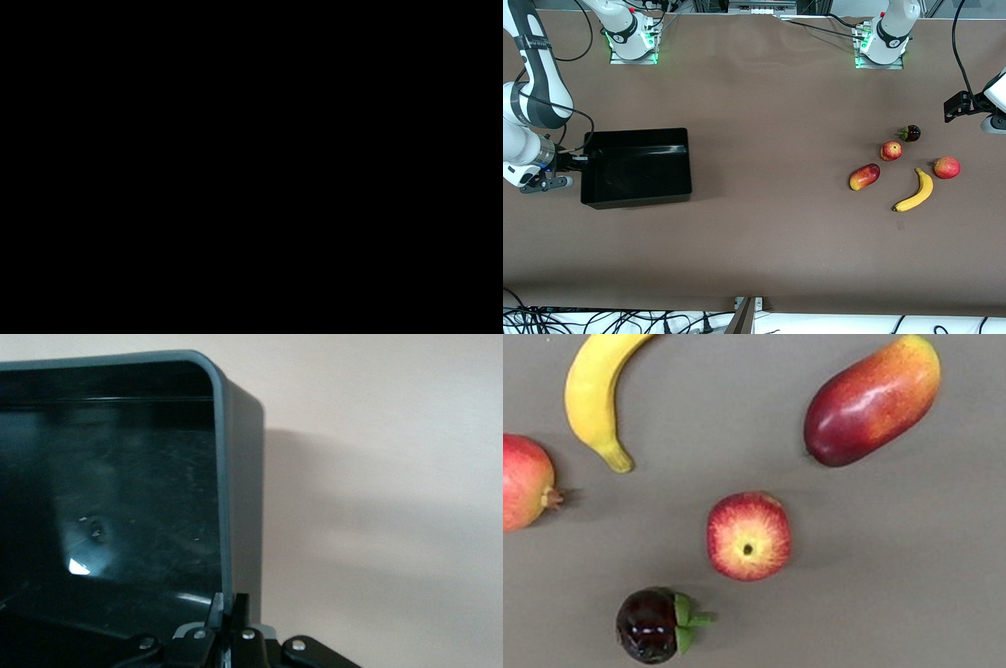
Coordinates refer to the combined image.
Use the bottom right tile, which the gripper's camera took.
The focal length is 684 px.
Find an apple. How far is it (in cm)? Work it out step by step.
Location: (750, 535)
Endpoints: (750, 493), (750, 580)
Apparent size = 580 − 493 = 87 px
Physical size ≈ 6.8 cm
Depth = focal length × physical size ÷ apparent size = 684 × 6.8 ÷ 87 = 53.5 cm
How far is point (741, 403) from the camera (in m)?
0.562
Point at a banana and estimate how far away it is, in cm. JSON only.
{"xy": [614, 342], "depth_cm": 52.0}
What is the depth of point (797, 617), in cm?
59.4
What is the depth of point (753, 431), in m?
0.566
